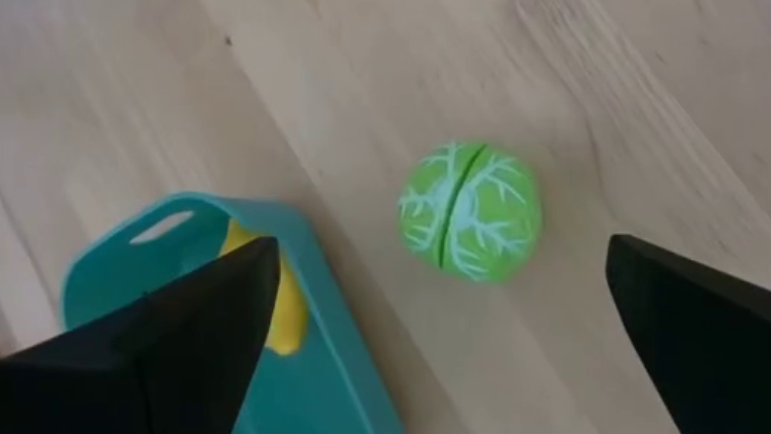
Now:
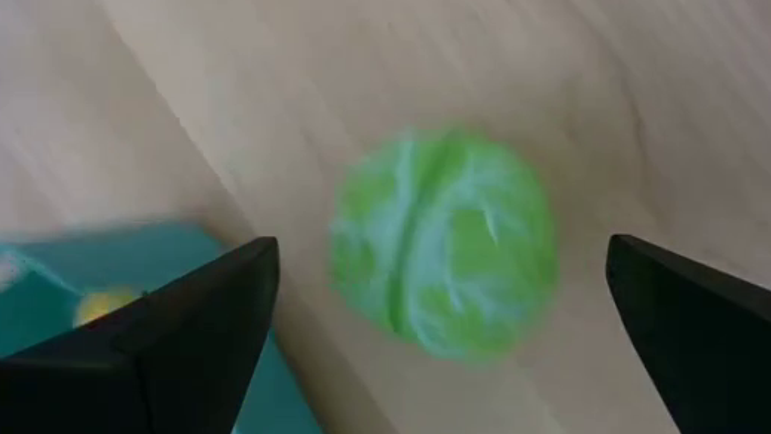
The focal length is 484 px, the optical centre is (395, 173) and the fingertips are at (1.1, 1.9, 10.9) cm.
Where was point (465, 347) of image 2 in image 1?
[485, 269]
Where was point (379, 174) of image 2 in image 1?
[435, 162]
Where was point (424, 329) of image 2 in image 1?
[459, 257]
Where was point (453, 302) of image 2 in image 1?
[479, 238]
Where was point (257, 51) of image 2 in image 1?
[346, 89]
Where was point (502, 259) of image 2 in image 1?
[510, 213]
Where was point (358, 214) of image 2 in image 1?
[420, 188]
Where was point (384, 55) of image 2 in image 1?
[432, 97]
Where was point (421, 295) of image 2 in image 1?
[459, 235]
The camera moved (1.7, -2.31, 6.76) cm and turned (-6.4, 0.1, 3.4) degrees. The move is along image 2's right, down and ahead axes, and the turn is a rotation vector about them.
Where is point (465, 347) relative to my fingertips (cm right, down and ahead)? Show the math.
Match in image 1: (485, 269)
Lens distortion: small
With the camera's turn undone = (485, 269) rotated by (6.4, -0.1, -3.4) degrees = (487, 208)
Disparity in y = 208 - 347 = -139 px
Pixels from centre = 208 - 173 = 35 px
Depth = (focal length × move down - pixels from centre × move ahead) / disparity = (484 × (-2.31) - 35 × 6.76) / (-139) = (-1118.04 - 236.6) / (-139) = -1354.64 / (-139) = 9.7 cm
Right of the camera = (x - centre x) × depth / focal length = (465 - 395) × 9.7 / 484 = 1.4 cm
Down from the camera = (y - centre y) × depth / focal length = (347 - 173) × 9.7 / 484 = 3.5 cm
Offset = (right, down, depth) - fingertips = (1.4, 3.5, 9.7) - (1.1, 1.9, 10.9) = (0.3, 1.6, -1.2) cm
Between the fingers? maybe
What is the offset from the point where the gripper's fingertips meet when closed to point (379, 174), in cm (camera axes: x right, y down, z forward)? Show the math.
Match in image 1: (435, 162)
Lens distortion: small
With the camera's turn undone = (435, 162) rotated by (6.4, -0.1, -3.4) degrees = (432, 105)
Disparity in y = 105 - 174 = -69 px
Pixels from centre = 105 - 173 = -68 px
Depth = (focal length × move down - pixels from centre × move ahead) / disparity = (484 × (-2.31) - (-68) × 6.76) / (-69) = (-1118.04 - (-459.68)) / (-69) = -658.36 / (-69) = 9.5 cm
Right of the camera = (x - centre x) × depth / focal length = (379 - 395) × 9.5 / 484 = -0.3 cm
Down from the camera = (y - centre y) × depth / focal length = (174 - 173) × 9.5 / 484 = 0.0 cm
Offset = (right, down, depth) - fingertips = (-0.3, 0.0, 9.5) - (1.1, 1.9, 10.9) = (-1.4, -1.9, -1.4) cm
Between the fingers? no
